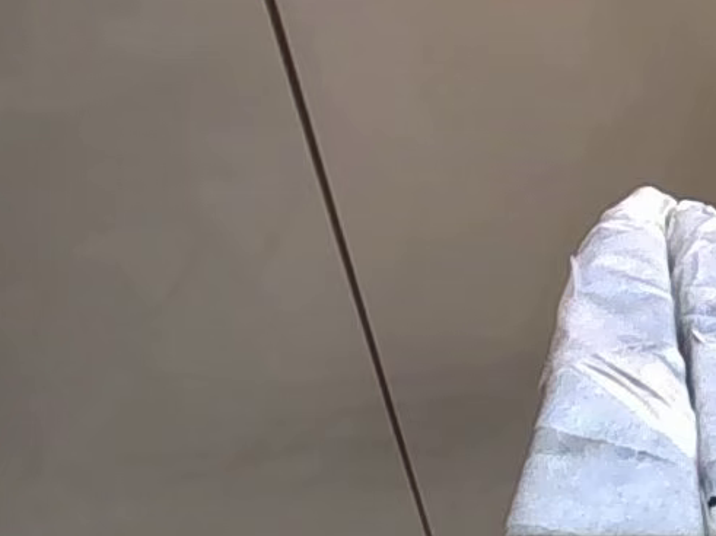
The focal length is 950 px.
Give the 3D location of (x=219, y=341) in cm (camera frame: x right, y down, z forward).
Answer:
(-8.0, 4.4, 61.4)

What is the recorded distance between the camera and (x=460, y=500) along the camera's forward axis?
79.2 centimetres

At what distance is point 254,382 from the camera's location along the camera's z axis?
64.9 centimetres

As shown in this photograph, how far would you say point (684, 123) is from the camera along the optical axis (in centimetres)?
48.5

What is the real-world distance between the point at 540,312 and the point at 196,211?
8.62 inches

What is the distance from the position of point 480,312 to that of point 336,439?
0.17 metres

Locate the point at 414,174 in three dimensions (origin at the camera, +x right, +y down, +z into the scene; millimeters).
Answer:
(32, -51, 511)

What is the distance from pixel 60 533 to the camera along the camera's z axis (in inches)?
31.14

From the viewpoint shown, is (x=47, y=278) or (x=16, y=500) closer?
(x=47, y=278)

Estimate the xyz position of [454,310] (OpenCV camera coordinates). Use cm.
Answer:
(6.2, 2.6, 60.1)

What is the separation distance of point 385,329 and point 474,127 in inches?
6.76

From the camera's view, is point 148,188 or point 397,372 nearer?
point 148,188

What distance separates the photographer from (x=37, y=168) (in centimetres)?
50.2

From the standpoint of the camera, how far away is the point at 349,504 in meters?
0.78

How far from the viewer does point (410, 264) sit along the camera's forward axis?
0.57 meters

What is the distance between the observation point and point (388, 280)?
0.58m

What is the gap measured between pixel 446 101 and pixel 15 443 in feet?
1.29

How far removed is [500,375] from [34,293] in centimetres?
28.9

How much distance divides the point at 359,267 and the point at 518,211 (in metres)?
0.10

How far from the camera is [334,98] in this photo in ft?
1.55
